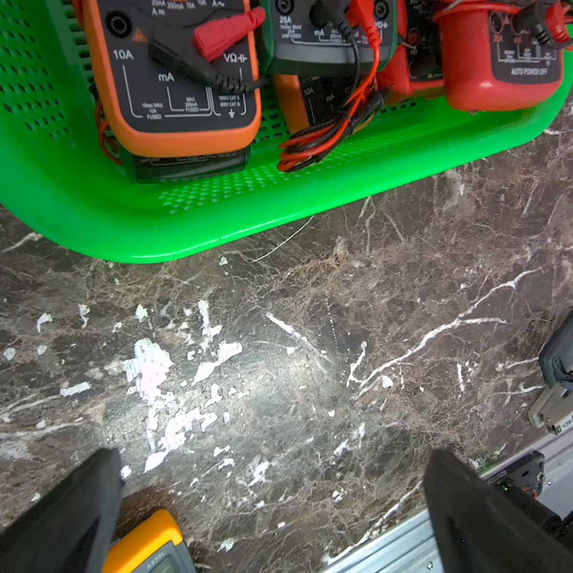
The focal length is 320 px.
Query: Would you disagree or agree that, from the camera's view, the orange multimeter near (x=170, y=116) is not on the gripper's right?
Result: Agree
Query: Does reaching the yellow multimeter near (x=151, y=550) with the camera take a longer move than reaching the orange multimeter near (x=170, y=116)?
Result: Yes
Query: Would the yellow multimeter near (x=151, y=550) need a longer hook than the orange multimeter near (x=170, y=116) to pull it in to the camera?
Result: Yes
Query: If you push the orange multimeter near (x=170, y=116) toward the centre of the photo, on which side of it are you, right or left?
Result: Left
